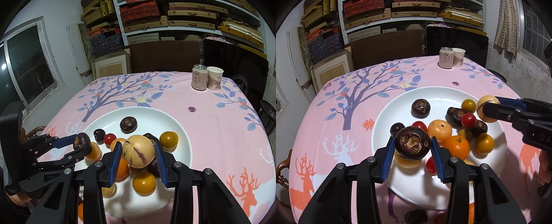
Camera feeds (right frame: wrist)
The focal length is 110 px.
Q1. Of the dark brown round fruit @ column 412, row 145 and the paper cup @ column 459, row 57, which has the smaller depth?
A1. The dark brown round fruit

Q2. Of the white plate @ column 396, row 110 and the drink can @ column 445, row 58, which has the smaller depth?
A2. The white plate

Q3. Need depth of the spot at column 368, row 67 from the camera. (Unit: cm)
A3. 48.2 centimetres

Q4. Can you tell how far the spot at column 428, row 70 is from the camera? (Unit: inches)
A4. 16.1 inches

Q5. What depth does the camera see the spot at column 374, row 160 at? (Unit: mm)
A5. 73 millimetres

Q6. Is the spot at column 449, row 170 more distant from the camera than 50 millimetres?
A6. Yes

